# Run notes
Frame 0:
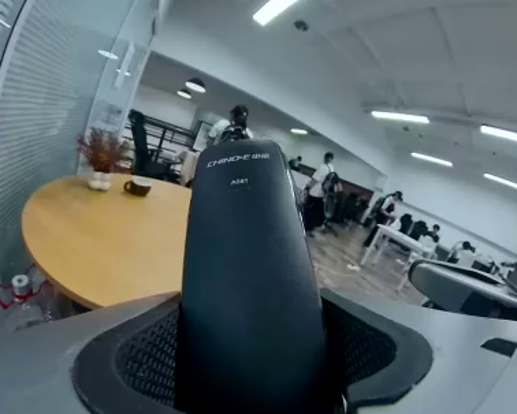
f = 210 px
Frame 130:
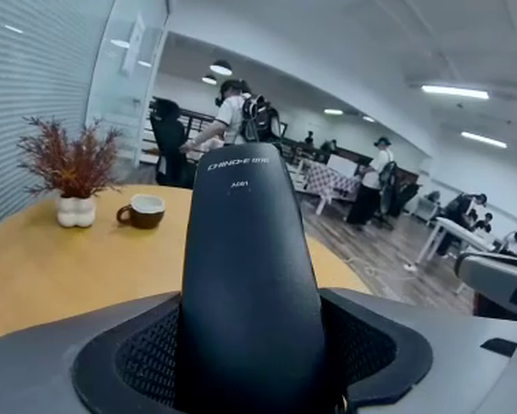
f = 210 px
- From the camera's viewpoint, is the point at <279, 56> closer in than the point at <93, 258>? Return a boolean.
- false
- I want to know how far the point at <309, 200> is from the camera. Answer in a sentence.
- From the look of it, the point at <309, 200> is 3.96 m from the camera.
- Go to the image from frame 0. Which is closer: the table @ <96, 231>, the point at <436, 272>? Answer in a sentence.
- Of the table @ <96, 231> and the point at <436, 272>, nearest the camera position is the point at <436, 272>.
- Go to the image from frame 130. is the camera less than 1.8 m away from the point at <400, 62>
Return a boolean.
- false
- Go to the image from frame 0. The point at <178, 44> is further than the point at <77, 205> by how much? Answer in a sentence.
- The depth offset of the point at <178, 44> relative to the point at <77, 205> is 2.13 m.
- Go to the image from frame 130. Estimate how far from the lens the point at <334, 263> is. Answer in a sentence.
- The point at <334, 263> lies at roughly 0.66 m from the camera.
